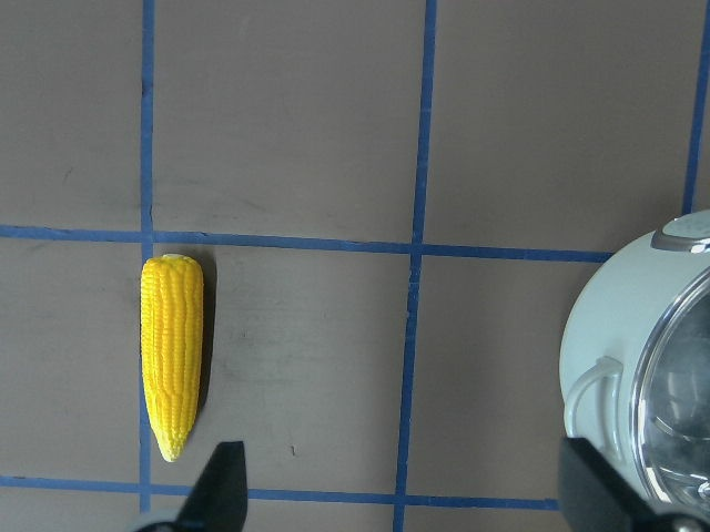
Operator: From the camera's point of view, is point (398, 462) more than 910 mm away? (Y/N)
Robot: N.
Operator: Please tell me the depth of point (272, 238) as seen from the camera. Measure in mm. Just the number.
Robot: 452
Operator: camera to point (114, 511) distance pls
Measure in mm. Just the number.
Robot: 480
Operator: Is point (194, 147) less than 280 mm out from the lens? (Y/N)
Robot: N.
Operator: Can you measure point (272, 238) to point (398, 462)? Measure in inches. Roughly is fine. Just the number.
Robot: 9
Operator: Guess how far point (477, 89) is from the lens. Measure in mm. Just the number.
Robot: 440
